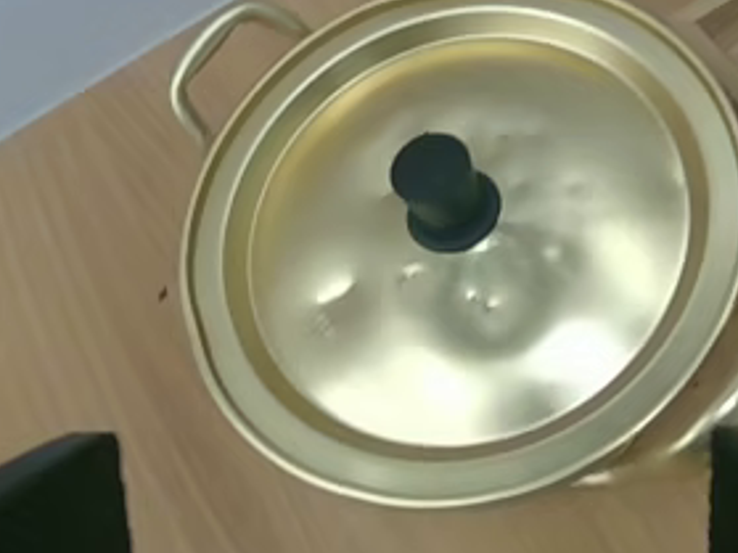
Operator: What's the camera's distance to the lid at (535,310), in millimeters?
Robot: 279 mm
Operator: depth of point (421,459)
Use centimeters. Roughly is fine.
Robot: 28 cm
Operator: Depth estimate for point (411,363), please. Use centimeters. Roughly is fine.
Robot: 29 cm
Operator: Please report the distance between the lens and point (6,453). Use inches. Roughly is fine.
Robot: 16 in
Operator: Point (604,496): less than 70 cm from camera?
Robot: yes
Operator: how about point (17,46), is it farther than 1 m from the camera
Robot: no
